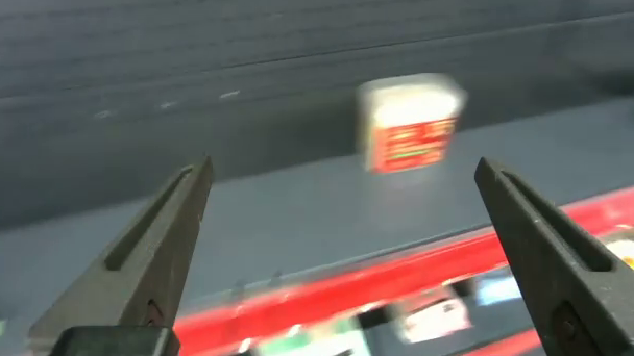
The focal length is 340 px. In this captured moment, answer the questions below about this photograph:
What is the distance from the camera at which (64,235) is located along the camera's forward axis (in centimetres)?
33.6

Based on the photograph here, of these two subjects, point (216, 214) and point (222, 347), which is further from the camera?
point (216, 214)

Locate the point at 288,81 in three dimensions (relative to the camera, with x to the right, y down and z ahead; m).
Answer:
(-0.041, -0.139, 0.493)

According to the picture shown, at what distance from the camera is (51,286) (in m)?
0.29

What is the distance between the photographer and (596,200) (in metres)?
0.34

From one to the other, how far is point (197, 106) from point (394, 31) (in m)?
0.30

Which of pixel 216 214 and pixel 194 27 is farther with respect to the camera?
pixel 194 27

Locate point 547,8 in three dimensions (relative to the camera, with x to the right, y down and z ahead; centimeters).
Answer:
(37.4, -27.5, 54.7)

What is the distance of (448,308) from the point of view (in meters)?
0.63

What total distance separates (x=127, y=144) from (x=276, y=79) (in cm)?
21.5

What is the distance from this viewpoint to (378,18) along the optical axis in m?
0.47

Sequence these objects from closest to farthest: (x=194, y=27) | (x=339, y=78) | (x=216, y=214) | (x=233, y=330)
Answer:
(x=233, y=330) → (x=216, y=214) → (x=194, y=27) → (x=339, y=78)

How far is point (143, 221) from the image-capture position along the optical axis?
9.2 centimetres

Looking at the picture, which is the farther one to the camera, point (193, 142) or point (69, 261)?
point (193, 142)

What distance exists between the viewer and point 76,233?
337 mm

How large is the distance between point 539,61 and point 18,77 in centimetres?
73.6

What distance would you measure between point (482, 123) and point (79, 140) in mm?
524

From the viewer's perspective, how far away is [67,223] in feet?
1.14

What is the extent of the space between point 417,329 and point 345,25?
1.725ft

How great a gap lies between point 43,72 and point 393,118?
408 mm

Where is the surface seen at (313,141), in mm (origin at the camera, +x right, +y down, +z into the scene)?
(-5, -46, 425)

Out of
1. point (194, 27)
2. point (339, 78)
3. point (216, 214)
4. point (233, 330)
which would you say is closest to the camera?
point (233, 330)

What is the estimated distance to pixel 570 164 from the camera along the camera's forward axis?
372mm
